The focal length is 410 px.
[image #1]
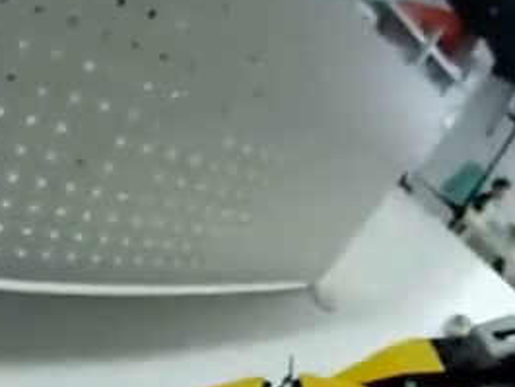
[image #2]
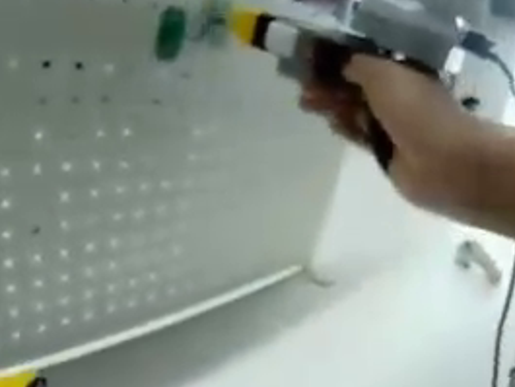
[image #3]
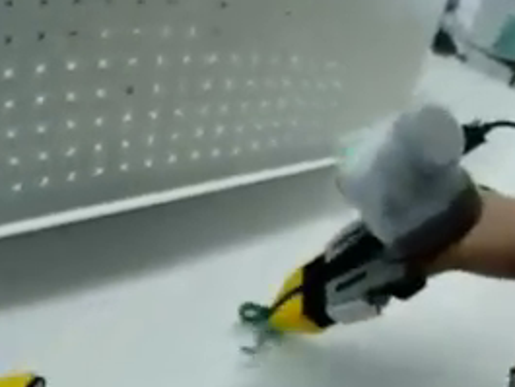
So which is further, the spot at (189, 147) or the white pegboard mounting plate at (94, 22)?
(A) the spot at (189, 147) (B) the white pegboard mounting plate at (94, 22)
A
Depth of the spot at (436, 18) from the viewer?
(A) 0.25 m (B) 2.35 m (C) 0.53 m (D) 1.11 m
C
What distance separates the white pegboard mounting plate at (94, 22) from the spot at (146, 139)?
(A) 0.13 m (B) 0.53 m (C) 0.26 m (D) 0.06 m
A
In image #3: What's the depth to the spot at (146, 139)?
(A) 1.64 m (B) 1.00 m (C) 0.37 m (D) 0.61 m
C
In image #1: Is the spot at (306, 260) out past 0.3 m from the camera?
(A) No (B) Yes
B
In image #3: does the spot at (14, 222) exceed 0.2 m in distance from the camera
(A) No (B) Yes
B
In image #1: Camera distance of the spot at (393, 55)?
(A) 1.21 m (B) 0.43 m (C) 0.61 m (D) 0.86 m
B
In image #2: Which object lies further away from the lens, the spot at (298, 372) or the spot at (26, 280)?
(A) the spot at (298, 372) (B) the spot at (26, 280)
A
